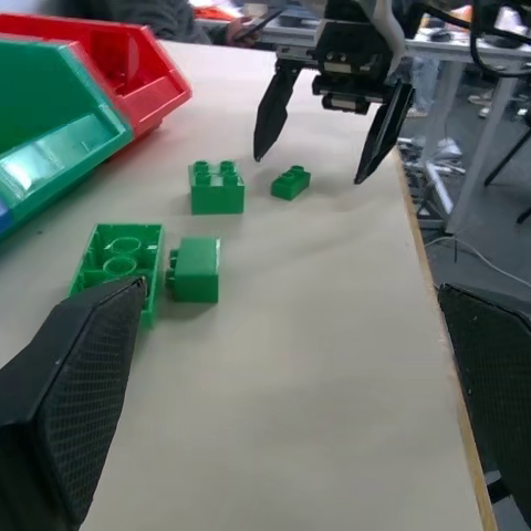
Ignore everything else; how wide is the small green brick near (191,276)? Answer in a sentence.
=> The width across the small green brick near (191,276) works out to 2.3cm.
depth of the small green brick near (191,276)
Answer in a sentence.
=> From where the picture was taken, the small green brick near (191,276) is about 18.6cm away.
